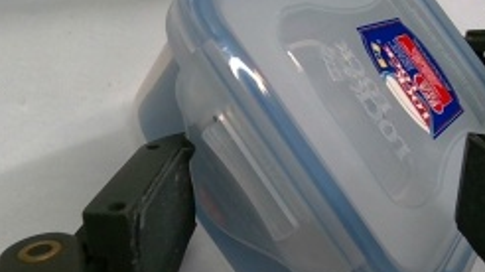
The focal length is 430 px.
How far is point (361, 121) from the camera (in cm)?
10.4
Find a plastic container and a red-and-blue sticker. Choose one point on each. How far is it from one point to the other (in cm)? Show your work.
Plastic container: at (334, 81), depth ≈ 10.4 cm
Red-and-blue sticker: at (415, 79), depth ≈ 12.8 cm
Gap in the image plane ≈ 2.8 cm
Depth gap = 12.8 - 10.4 = 2.4 cm
Distance = √(gap in the image plane² + depth gap²) = √(2.8² + 2.4²) = 3.7 cm
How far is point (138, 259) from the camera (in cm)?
6.5
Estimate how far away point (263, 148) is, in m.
0.087
